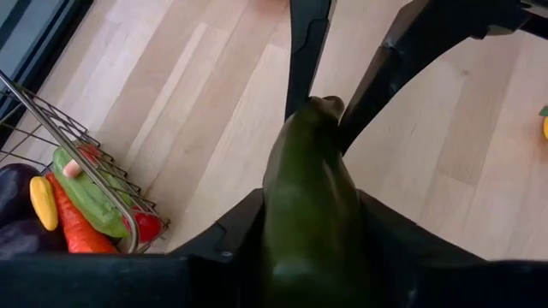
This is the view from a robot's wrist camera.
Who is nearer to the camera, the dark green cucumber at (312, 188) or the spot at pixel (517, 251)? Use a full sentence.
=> Between the dark green cucumber at (312, 188) and the spot at pixel (517, 251), the one more in the foreground is the dark green cucumber at (312, 188).
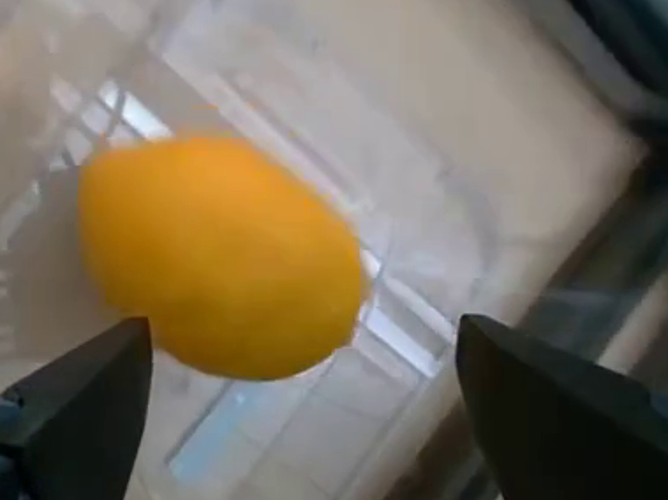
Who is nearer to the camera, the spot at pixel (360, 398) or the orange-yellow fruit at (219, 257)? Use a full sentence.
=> Between the spot at pixel (360, 398) and the orange-yellow fruit at (219, 257), the one more in the foreground is the orange-yellow fruit at (219, 257).
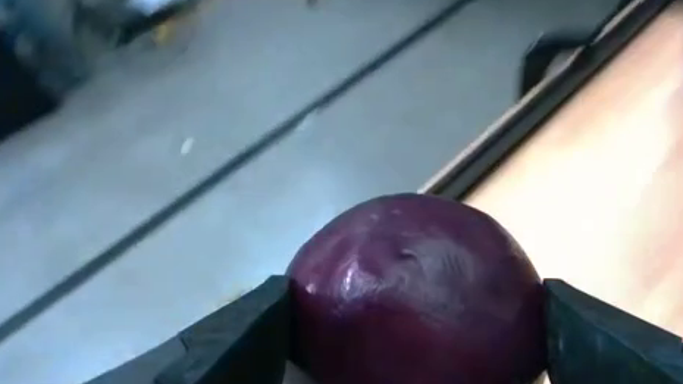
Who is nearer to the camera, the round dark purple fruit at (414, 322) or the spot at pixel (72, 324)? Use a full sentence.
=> Between the round dark purple fruit at (414, 322) and the spot at pixel (72, 324), the one more in the foreground is the round dark purple fruit at (414, 322).
